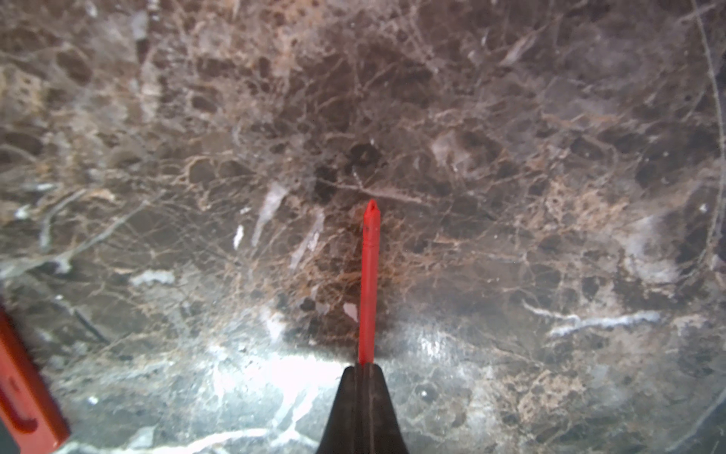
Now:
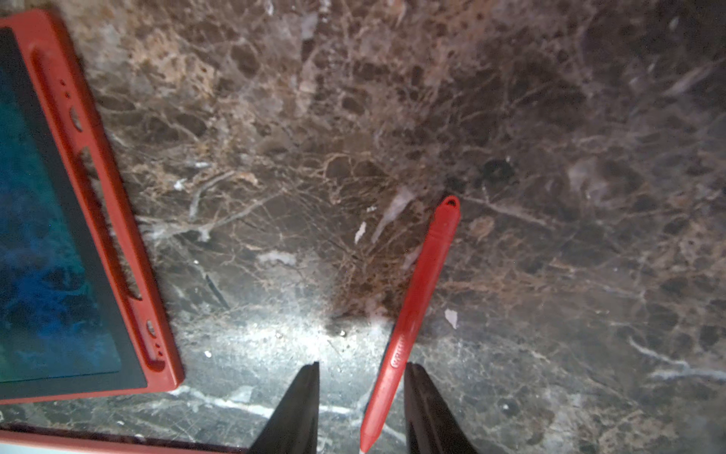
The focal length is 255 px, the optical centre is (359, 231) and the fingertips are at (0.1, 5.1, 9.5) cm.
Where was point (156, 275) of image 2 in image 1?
[12, 320]
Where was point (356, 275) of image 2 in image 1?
[243, 283]
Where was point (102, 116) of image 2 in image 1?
out of view
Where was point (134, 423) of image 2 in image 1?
out of view
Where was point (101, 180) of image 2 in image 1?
out of view
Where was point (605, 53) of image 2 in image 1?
[441, 30]
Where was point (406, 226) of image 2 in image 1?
[285, 223]
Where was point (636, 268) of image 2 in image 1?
[514, 232]
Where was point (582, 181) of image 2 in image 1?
[447, 155]
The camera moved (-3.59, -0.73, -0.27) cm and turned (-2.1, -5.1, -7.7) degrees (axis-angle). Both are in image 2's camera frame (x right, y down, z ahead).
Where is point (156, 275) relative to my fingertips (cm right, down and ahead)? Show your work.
In image 1: (12, 320)
Lens distortion: small
Without the rotation = (12, 320) rotated by (2.1, 5.1, 7.7) degrees = (65, 261)
Disparity in x = 65 - 156 = -91 px
Pixels from centre = 65 - 359 = -294 px
Depth = (focal length * move right - pixels from centre * move ahead) / disparity = (255 * (-3.59) - (-294) * (-0.27)) / (-91) = (-915.45 - 79.38) / (-91) = -994.83 / (-91) = 10.9 cm
Right of the camera: about -8.7 cm
Down from the camera: about 1.7 cm
Offset = (right, down, depth) - fingertips = (-8.7, 1.7, 10.9) - (0.1, 5.1, 9.5) = (-8.8, -3.4, 1.4) cm
Between the fingers? no
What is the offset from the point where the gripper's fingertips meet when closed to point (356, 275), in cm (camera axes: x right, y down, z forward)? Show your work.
In image 1: (243, 283)
Lens distortion: small
Without the rotation = (243, 283) rotated by (2.1, 5.1, 7.7) degrees = (265, 258)
Disparity in x = 265 - 356 = -91 px
Pixels from centre = 265 - 359 = -94 px
Depth = (focal length * move right - pixels from centre * move ahead) / disparity = (255 * (-3.59) - (-94) * (-0.27)) / (-91) = (-915.45 - 25.38) / (-91) = -940.83 / (-91) = 10.3 cm
Right of the camera: about -0.1 cm
Down from the camera: about 1.6 cm
Offset = (right, down, depth) - fingertips = (-0.1, 1.6, 10.3) - (0.1, 5.1, 9.5) = (-0.2, -3.5, 0.8) cm
Between the fingers? no
